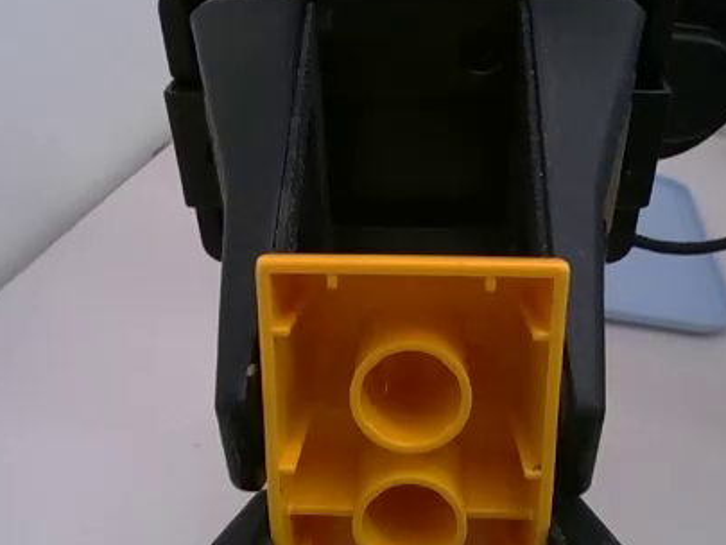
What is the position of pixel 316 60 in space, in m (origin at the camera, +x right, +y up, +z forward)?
(-0.008, 0.037, 0.121)

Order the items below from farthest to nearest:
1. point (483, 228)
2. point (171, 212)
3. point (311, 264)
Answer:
point (171, 212) > point (483, 228) > point (311, 264)

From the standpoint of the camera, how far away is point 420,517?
0.085 metres

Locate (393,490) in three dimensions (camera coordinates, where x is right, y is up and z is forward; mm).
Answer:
(4, -27, 87)

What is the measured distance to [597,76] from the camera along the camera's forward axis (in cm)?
10.5

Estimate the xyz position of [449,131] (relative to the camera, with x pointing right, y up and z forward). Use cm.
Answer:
(1.7, 2.8, 13.7)

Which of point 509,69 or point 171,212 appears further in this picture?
point 171,212

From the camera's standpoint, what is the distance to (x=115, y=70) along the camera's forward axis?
690 mm

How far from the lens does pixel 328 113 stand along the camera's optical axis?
137 millimetres

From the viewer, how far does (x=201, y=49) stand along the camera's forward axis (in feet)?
0.374

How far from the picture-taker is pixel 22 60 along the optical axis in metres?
0.567

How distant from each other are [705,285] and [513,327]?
0.563 m

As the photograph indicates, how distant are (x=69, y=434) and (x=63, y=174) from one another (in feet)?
0.971

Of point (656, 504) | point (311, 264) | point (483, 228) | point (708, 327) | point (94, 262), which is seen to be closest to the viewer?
point (311, 264)

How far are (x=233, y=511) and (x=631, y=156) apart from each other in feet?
1.018

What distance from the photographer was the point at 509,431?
83 mm

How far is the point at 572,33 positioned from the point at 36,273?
21.59 inches

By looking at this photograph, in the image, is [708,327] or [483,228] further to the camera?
[708,327]

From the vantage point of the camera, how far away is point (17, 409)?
1.463 ft

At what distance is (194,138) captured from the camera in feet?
0.496

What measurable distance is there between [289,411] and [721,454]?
1.399ft

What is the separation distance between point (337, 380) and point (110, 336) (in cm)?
46.0

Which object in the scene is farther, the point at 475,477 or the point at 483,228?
the point at 483,228
